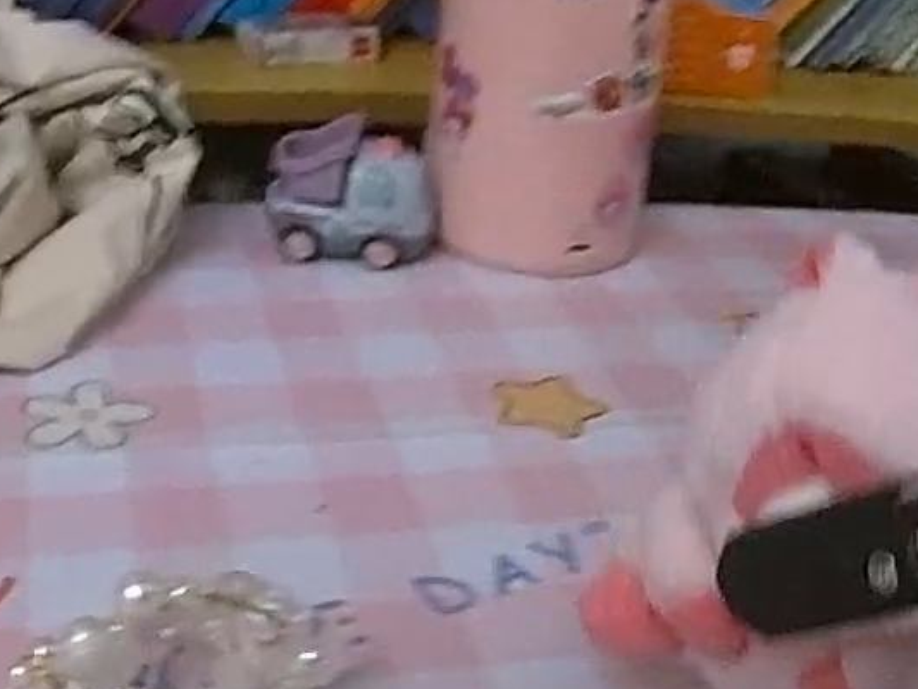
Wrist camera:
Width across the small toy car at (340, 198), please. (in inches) 2.4 inches
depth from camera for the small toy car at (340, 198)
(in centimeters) 46.1 centimeters
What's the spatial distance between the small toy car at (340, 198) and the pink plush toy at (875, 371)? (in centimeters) 29.9 centimeters
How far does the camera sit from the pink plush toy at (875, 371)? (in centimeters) 18.3 centimeters
